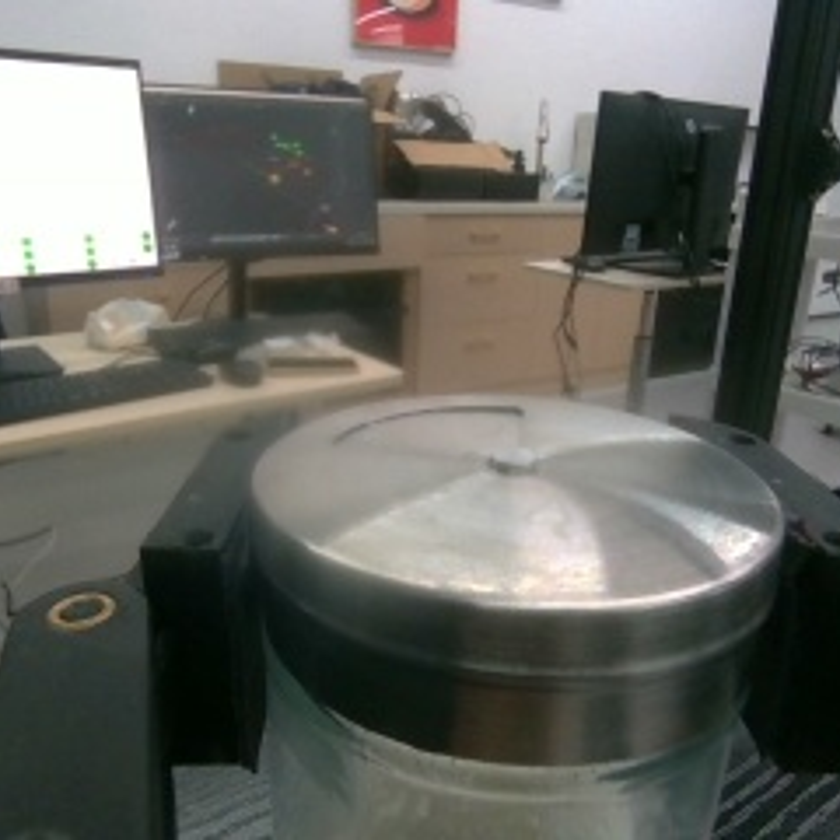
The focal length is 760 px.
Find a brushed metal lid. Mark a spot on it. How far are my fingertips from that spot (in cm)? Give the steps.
Where the fingertips would meet: at (468, 473), depth ≈ 11.4 cm
Brushed metal lid: at (519, 544), depth ≈ 7.2 cm
Ahead = object depth − fingertip depth = 7.2 − 11.4 = -4.2 cm
Right of the fingertips ≈ 0.1 cm
Down from the fingertips ≈ 0.4 cm
Distance = √(ahead² + right² + down²) = √((-4.2)² + 0.1² + 0.4²) = 4.2 cm
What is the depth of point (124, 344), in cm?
141.4
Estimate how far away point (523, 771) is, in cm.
6.6
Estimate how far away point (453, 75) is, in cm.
310.3
